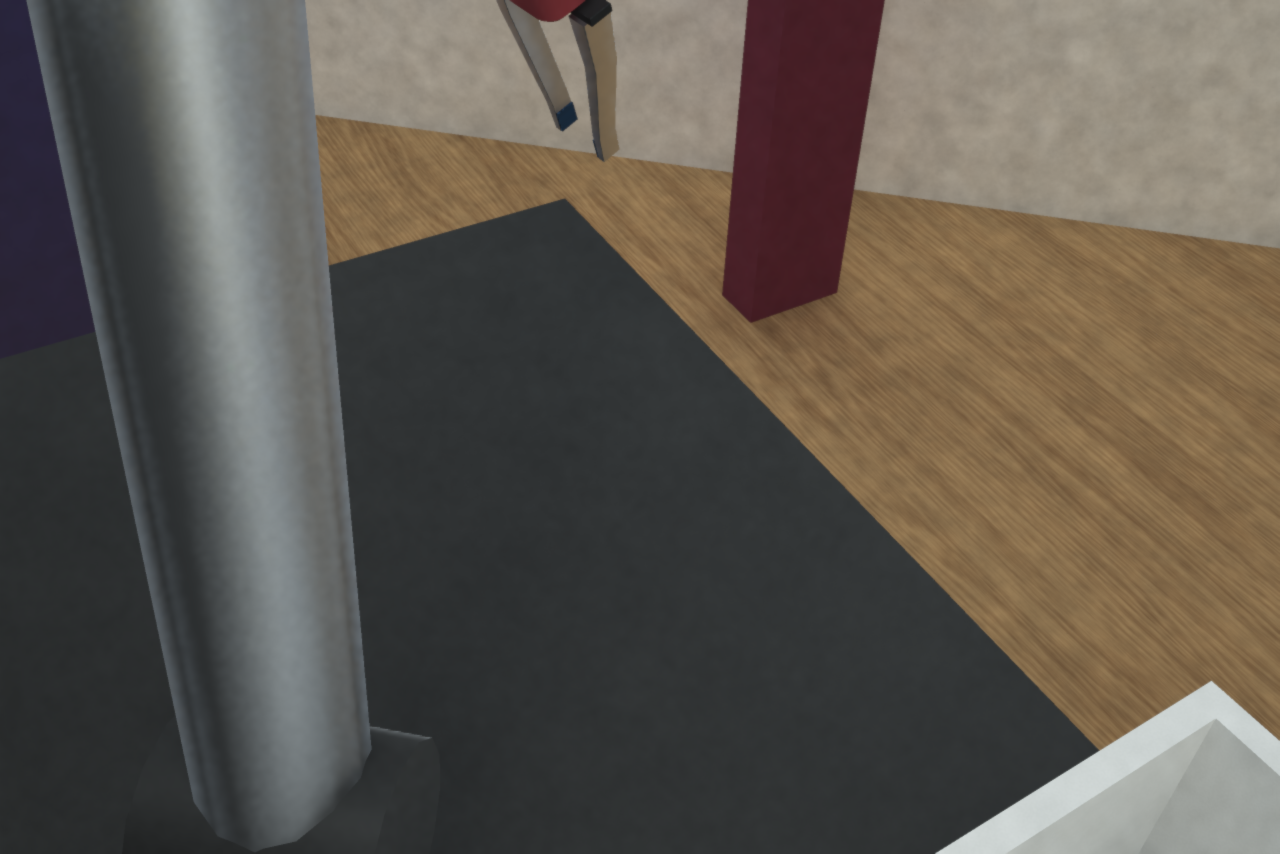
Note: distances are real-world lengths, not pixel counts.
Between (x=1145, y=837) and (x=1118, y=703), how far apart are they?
53.07 inches

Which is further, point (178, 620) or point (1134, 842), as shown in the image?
point (1134, 842)

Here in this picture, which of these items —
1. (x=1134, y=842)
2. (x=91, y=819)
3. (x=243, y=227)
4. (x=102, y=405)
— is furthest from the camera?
(x=102, y=405)

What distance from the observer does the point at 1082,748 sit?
689 mm

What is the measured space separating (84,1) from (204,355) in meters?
0.086

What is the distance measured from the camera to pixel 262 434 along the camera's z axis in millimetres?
331

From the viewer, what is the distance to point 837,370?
2.254 metres

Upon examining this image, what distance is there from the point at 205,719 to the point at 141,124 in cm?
19.0

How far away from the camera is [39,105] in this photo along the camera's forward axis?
70.93 inches

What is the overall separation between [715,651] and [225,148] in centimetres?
50.3

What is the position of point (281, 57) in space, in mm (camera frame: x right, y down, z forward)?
(-82, -84, 289)

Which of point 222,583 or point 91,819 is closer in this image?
point 222,583

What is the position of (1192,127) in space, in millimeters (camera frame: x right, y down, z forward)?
(1069, -579, 2453)

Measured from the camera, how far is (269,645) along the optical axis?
1.207ft

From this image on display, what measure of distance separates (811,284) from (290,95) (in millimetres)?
2116

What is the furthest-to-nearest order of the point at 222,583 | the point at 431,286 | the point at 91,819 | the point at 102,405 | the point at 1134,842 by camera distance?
the point at 431,286 → the point at 102,405 → the point at 91,819 → the point at 1134,842 → the point at 222,583

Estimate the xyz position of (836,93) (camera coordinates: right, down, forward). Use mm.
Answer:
(325, -552, 2099)

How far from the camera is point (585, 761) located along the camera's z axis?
675 millimetres

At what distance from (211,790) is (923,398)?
75.31 inches

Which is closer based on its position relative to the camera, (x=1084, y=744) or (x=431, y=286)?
(x=1084, y=744)

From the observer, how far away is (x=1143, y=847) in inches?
19.68

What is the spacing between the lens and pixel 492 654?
2.378ft

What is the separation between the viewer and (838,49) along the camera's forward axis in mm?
2041
